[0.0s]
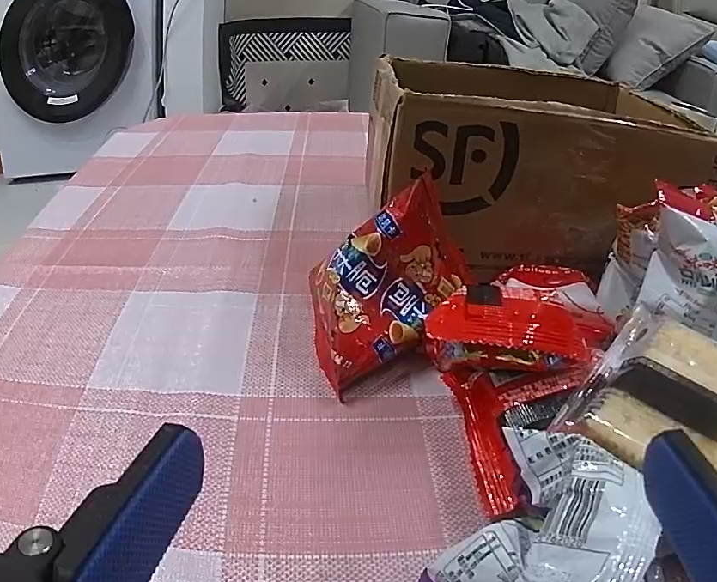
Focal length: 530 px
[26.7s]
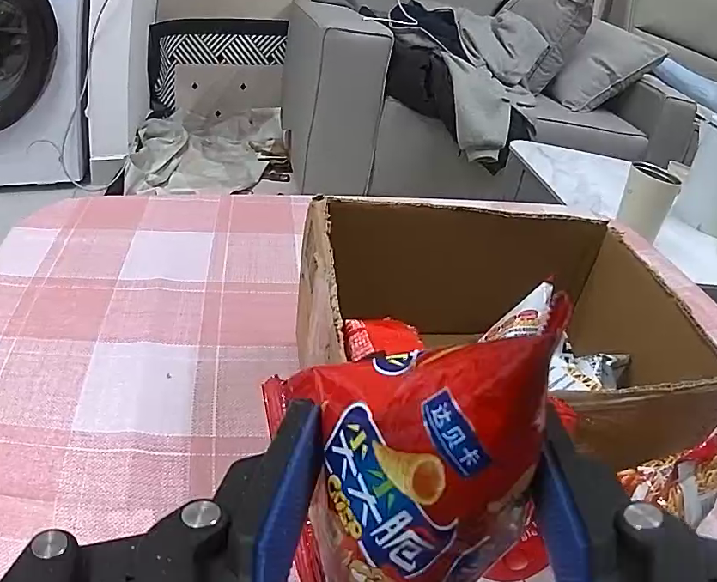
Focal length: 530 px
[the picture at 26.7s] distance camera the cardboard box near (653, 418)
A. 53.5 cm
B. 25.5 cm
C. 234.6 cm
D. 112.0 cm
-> B
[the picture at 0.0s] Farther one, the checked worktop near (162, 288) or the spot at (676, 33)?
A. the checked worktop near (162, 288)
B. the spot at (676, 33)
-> B
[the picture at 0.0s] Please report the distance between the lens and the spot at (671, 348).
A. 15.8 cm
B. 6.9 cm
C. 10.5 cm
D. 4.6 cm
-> A
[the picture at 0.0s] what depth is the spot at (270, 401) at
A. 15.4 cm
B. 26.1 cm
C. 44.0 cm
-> B
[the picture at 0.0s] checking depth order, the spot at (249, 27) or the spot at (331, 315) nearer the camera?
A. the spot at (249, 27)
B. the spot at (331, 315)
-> B
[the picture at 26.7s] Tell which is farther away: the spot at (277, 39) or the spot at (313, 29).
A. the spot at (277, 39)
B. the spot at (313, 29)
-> A
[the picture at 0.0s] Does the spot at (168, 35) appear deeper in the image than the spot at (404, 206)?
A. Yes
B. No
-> A
